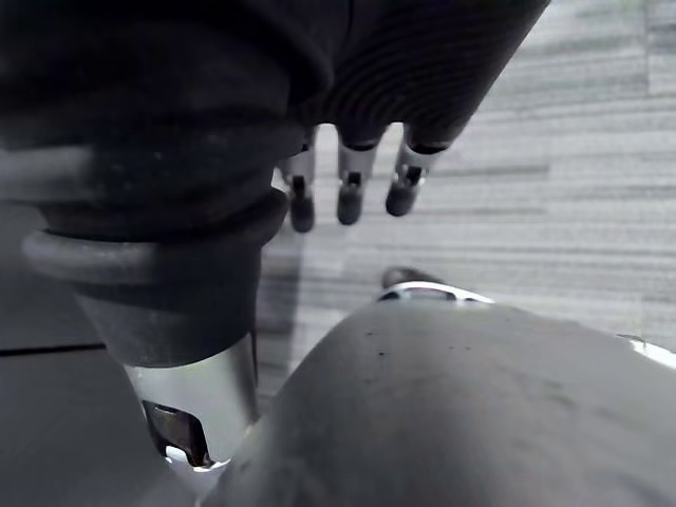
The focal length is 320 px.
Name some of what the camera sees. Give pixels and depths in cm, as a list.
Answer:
- grey plank floor [592, 157]: 50.6 cm

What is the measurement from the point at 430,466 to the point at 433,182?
0.547 metres

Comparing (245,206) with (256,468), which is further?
(256,468)

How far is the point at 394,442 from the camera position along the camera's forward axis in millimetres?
94

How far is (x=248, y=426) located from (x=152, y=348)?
0.042 meters

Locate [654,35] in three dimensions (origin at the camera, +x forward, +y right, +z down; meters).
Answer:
(0.489, 0.523, -0.372)

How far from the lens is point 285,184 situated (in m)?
0.138

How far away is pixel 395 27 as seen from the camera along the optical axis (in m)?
0.061

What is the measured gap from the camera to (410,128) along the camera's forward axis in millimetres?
98

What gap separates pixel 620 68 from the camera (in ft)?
1.644

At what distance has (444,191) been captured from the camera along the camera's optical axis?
0.566 meters

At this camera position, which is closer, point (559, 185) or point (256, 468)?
point (256, 468)

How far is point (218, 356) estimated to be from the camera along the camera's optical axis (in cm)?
7.1

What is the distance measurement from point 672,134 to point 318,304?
2.079ft

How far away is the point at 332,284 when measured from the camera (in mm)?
617

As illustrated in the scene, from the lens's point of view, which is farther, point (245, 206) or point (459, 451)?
point (459, 451)

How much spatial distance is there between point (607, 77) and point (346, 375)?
2.232ft

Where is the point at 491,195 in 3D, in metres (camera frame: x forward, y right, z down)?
(0.544, 0.276, -0.120)
